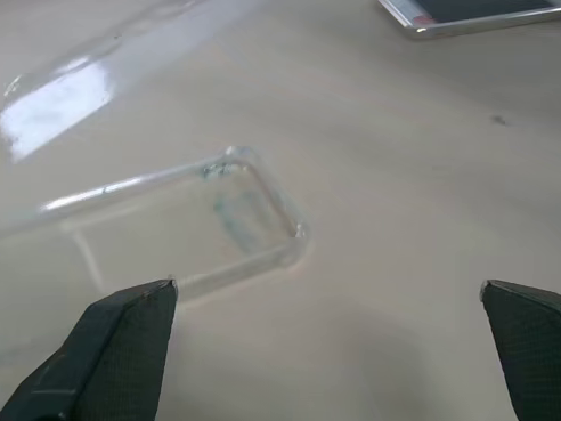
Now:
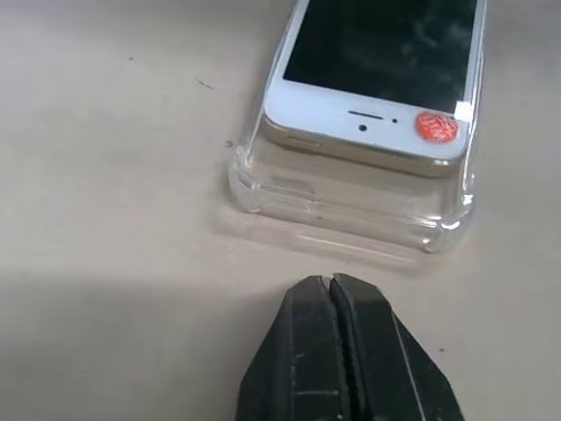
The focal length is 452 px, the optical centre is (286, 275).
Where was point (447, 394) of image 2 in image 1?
on the gripper
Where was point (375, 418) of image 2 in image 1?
on the gripper
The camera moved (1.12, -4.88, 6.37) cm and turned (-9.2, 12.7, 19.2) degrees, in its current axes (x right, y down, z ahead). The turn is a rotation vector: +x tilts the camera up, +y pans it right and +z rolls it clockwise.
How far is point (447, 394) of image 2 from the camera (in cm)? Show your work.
In image 1: it moves with the camera, so can't triangulate
Estimated depth ~ 6.4 cm
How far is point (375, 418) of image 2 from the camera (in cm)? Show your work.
In image 1: it moves with the camera, so can't triangulate
Estimated depth ~ 5.9 cm
